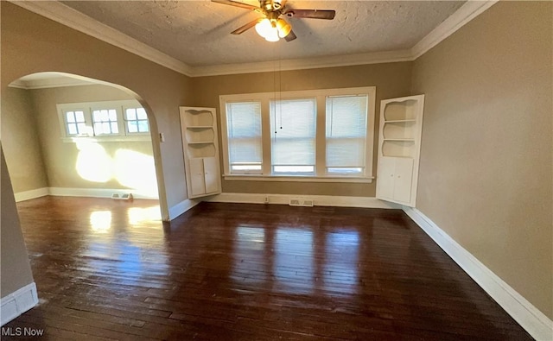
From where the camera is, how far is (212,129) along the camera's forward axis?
444cm

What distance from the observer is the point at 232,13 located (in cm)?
232

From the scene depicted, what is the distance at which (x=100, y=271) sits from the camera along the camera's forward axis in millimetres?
2379

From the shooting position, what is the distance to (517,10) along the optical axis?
5.55 ft

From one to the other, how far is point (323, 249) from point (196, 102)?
3.61m

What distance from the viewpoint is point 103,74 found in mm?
2605

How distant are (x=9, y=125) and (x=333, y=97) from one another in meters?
6.87

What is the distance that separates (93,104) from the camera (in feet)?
16.2

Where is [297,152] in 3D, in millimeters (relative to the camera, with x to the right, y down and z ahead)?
(410, -351, 4293)

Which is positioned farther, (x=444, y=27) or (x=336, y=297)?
(x=444, y=27)

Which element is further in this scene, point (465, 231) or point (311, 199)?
point (311, 199)

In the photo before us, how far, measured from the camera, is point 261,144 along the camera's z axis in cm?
438

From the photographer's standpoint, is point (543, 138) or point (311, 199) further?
point (311, 199)

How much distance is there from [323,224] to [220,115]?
2837 millimetres

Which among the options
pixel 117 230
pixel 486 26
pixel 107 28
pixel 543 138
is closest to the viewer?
pixel 543 138

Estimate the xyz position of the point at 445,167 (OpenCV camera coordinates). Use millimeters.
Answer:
(2051, -31, 2691)

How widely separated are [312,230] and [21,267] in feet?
9.88

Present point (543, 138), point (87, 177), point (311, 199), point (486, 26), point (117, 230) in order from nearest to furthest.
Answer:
point (543, 138), point (486, 26), point (117, 230), point (311, 199), point (87, 177)

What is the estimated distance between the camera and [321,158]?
419cm

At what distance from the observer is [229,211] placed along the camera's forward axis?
13.5 ft

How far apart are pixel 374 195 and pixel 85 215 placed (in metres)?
5.32

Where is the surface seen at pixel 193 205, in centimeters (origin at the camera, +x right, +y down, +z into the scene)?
(-168, 69, 445)

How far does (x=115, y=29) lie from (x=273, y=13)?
201cm
